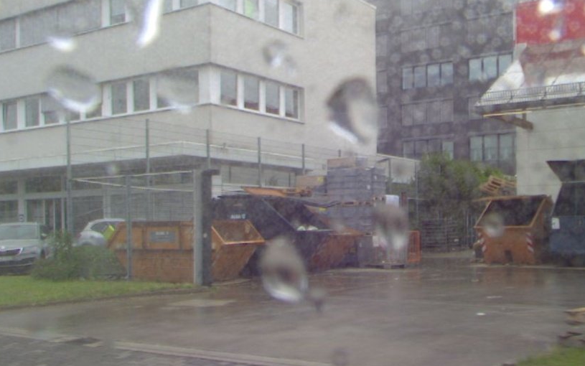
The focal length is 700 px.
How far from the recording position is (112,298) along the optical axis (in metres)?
13.8

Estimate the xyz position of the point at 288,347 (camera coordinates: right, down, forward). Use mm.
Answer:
(-46, 1923, 8465)

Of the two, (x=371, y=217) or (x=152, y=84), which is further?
(x=152, y=84)

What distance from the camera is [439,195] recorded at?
34776 mm

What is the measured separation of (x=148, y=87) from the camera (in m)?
32.5

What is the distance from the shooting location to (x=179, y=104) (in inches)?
1119

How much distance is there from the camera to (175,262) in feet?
55.6

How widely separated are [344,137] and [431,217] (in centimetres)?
572

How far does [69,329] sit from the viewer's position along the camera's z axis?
10522 mm

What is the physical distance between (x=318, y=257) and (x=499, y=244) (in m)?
5.67

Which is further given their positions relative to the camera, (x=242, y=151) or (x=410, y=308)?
(x=242, y=151)

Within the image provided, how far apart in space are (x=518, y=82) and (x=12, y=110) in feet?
79.2

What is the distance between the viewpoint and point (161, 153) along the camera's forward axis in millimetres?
25910

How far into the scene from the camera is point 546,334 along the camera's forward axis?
333 inches

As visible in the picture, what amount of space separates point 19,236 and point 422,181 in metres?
19.0

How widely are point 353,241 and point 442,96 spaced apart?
46174mm

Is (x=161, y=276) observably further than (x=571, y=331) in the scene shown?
Yes

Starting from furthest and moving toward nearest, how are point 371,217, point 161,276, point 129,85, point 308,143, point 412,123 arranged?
point 412,123 → point 308,143 → point 129,85 → point 371,217 → point 161,276

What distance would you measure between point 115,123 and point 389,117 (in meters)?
41.3

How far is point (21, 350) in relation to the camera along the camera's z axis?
362 inches

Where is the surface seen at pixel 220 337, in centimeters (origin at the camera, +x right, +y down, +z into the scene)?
(-95, 196, 928)

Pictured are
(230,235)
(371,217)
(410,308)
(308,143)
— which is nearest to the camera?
(410,308)

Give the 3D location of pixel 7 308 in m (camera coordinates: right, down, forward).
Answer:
(-5.07, 2.18, 12.90)
